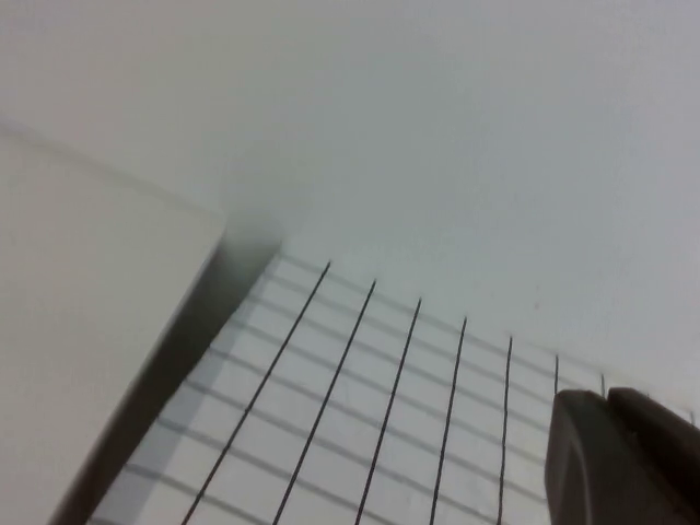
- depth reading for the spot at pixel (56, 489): 39 centimeters
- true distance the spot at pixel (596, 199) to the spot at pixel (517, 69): 14 centimeters
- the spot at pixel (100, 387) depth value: 46 centimeters
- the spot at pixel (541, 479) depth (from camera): 53 centimeters
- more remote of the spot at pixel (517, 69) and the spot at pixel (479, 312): the spot at pixel (479, 312)
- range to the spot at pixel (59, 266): 55 centimeters
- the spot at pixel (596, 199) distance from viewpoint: 58 centimeters
